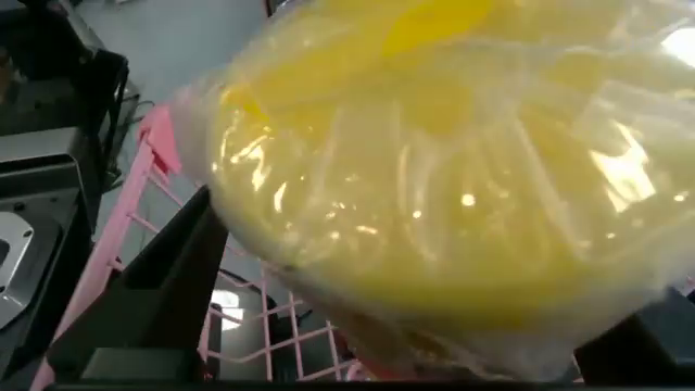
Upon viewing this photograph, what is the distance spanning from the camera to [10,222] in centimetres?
33.5

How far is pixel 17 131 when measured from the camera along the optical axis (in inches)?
16.24

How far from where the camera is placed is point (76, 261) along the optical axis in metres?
0.358

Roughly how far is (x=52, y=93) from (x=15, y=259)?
25.4 centimetres

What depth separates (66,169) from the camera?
0.389 m

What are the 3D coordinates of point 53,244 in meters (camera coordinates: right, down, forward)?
(-0.280, 0.047, 0.331)

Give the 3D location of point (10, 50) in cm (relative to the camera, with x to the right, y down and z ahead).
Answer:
(-42.5, -18.2, 44.0)

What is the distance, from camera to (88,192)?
402mm

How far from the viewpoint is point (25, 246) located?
1.058ft

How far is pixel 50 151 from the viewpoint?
1.281 ft

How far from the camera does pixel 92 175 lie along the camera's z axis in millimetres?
417

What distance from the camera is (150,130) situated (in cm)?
20.4

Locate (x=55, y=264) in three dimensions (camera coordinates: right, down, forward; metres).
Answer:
(-0.273, 0.065, 0.326)
